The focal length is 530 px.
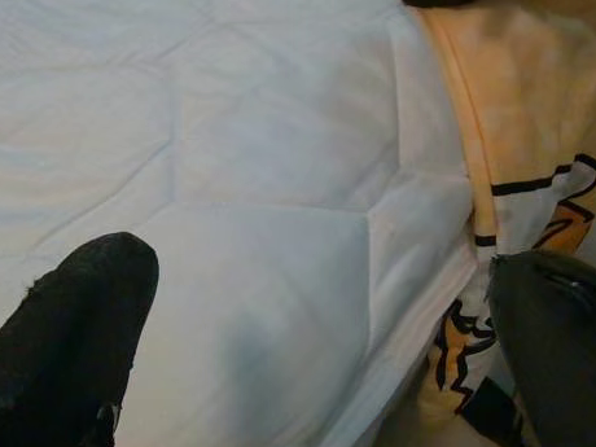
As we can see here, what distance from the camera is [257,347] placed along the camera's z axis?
22.0 cm

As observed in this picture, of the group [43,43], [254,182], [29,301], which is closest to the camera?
[29,301]

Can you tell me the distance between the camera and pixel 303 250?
0.775ft

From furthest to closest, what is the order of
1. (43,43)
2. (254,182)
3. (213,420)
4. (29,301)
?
1. (43,43)
2. (254,182)
3. (213,420)
4. (29,301)

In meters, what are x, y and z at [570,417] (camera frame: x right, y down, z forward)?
(0.039, 0.028, 0.077)

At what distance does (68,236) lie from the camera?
226 millimetres

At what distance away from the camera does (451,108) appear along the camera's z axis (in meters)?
0.274

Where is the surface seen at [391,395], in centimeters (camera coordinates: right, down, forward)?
(4.8, 8.8, 27.3)

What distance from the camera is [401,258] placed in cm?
25.6

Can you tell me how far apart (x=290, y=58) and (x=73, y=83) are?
111 millimetres

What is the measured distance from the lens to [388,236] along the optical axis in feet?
0.833

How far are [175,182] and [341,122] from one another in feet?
0.277

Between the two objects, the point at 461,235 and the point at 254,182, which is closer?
the point at 254,182

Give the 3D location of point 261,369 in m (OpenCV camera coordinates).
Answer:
(-0.015, 0.061, 0.219)

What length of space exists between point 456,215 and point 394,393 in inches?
3.83

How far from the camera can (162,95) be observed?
25.8cm

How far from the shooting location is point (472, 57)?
0.887 ft

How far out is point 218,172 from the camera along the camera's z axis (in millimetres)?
240

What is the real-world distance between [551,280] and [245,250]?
0.158 m

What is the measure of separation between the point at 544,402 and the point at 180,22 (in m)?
0.259

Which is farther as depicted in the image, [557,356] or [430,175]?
[430,175]

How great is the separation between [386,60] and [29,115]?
181 millimetres

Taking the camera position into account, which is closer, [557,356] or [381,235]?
[557,356]
